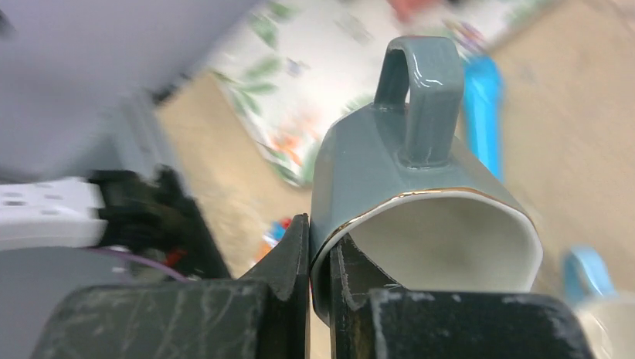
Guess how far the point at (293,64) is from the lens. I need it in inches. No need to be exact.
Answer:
20
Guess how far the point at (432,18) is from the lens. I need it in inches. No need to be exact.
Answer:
18
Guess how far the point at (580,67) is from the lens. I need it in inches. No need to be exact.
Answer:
15
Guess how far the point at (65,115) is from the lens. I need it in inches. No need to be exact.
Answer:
23
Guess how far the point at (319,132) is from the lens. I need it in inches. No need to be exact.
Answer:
18
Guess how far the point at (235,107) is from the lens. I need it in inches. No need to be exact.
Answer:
21
